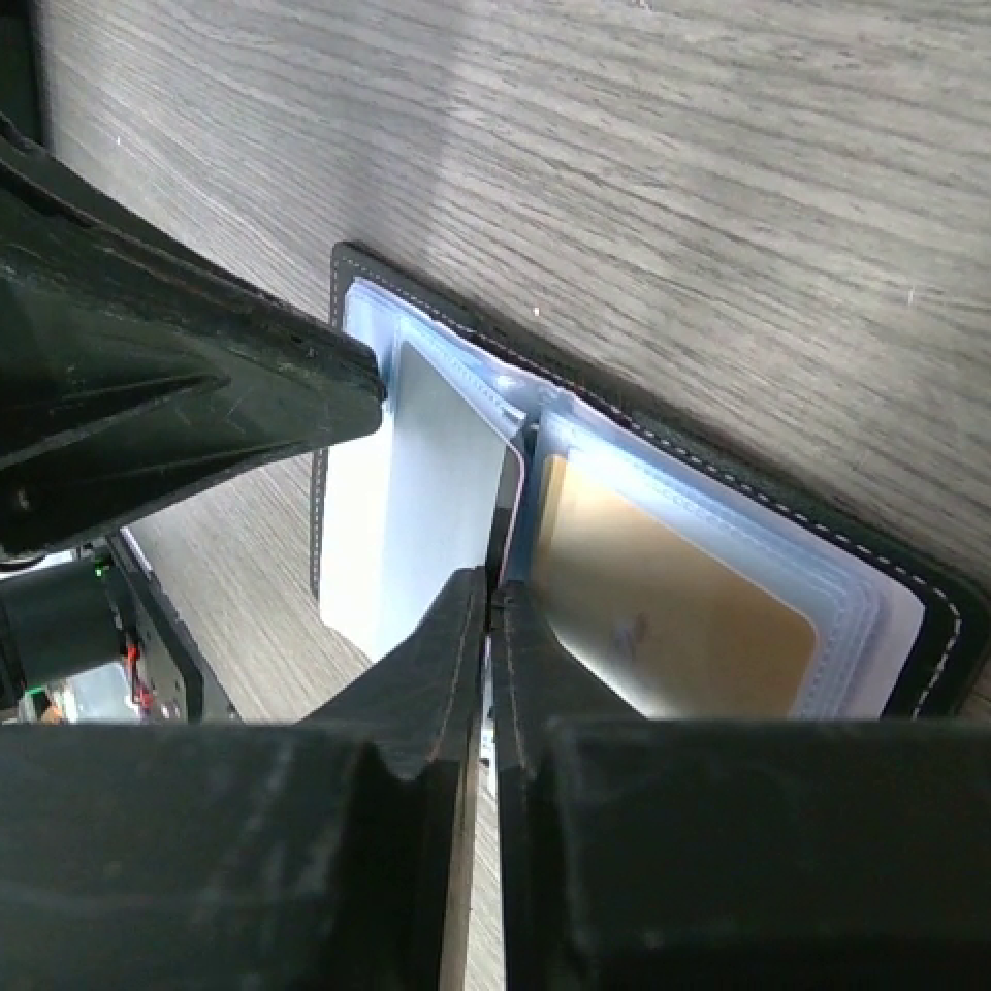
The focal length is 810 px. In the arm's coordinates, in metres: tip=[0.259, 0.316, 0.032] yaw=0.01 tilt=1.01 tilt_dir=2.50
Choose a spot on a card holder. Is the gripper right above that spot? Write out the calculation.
Card holder: pixel (713, 589)
Where the gripper would land: (555, 569)
Error right in the picture ≈ 0.042 m
Error up in the picture ≈ 0.015 m, ignoring height (the point only appears below the landing spot because of the viewpoint)
Picture right, in the arm's axes = (cos(yaw), sin(yaw)) = (cos(0.01), sin(0.01)) = (1.000, 0.010)
Picture up, in the arm's axes = (-sin(yaw), cos(yaw)) = (-0.010, 1.000)
Move = error right × picture right + error up × picture up = 0.042 × (1.000, 0.010) + 0.015 × (-0.010, 1.000) = (0.042, 0.015) m
New position = tip + move = (0.259, 0.316) + (0.042, 0.015) = (0.301, 0.331) m
Length of the move = √(0.042² + 0.015²) = 0.045 m
Lined up (within 0.02 m)? 0.045 ≥ 0.02, so no
